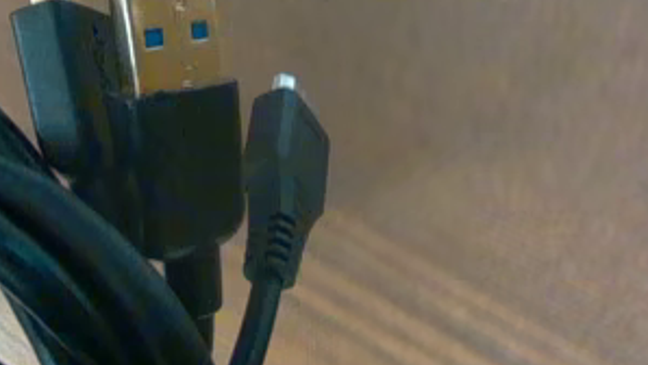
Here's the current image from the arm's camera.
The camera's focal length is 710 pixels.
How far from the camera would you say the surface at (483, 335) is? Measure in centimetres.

It's about 24.6 centimetres away.

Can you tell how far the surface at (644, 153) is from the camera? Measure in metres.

0.261 metres, roughly.

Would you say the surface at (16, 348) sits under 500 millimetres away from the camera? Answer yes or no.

yes

